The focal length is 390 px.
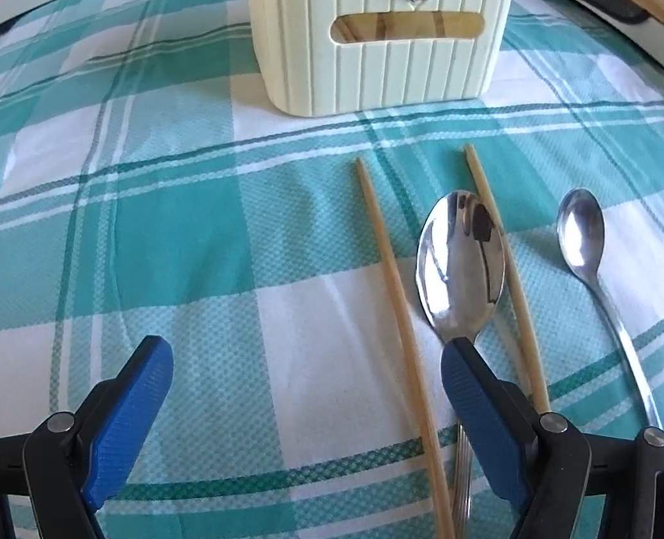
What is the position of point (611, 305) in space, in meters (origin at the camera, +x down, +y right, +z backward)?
(0.021, 0.140, -0.160)

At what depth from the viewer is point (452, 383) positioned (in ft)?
0.36

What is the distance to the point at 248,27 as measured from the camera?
0.971 feet

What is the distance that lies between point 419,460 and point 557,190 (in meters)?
0.17

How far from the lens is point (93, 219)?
18.2 cm

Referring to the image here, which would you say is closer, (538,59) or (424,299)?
(424,299)

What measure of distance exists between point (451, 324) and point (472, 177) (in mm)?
90

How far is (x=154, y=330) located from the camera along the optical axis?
15.2 cm

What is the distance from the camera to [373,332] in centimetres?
15.4

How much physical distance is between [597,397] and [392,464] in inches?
3.74

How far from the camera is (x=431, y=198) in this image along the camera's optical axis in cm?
19.2

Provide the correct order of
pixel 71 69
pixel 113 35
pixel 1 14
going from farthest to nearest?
1. pixel 1 14
2. pixel 113 35
3. pixel 71 69

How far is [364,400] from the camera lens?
14.0cm

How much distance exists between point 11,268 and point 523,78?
37.6 centimetres

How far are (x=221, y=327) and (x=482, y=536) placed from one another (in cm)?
13.1

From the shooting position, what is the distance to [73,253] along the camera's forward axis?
170 millimetres

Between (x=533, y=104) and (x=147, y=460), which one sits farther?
(x=533, y=104)

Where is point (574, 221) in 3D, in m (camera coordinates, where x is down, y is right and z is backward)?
(-0.020, 0.117, -0.164)

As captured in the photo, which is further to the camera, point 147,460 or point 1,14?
point 1,14

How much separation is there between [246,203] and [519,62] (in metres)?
0.26

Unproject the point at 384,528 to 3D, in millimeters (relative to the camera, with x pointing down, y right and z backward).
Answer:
(90, 19, -115)

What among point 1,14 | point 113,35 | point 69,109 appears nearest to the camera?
point 69,109

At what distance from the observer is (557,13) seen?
36.5 cm
